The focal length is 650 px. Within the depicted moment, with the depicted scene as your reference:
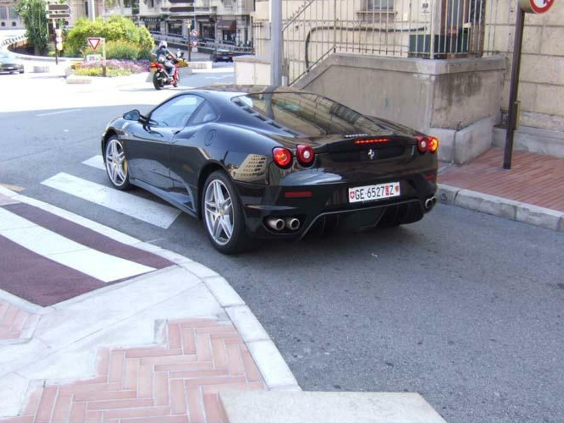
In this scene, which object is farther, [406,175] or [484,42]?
[484,42]

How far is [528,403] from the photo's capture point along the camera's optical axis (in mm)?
3461

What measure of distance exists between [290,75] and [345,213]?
902cm

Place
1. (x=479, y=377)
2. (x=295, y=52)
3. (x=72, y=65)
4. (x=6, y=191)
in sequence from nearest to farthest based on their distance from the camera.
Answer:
1. (x=479, y=377)
2. (x=6, y=191)
3. (x=295, y=52)
4. (x=72, y=65)

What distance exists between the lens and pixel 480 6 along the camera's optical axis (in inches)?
385

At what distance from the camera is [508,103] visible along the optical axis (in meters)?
9.36

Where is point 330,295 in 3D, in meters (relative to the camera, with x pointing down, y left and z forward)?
(0.63, -0.36, 4.85)

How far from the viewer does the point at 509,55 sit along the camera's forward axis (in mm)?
9897

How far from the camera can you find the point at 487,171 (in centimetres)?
856

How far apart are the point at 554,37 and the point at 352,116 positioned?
4.71 meters

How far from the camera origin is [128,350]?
3872 millimetres

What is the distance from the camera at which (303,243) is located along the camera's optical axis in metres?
6.11

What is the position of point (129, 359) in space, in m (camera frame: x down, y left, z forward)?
(0.86, 0.89, 3.76)

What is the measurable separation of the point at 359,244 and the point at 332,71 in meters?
4.82

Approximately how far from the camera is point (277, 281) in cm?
515

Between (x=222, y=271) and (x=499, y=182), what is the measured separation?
421 cm

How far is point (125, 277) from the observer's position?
5.09 m

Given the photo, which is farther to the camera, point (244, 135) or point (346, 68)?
point (346, 68)

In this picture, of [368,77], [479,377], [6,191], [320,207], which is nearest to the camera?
[479,377]

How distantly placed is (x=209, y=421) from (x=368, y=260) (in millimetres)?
2800

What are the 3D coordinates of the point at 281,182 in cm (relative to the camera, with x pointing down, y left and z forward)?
(-23, 1, 514)

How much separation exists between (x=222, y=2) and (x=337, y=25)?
63248mm

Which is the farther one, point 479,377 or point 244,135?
point 244,135
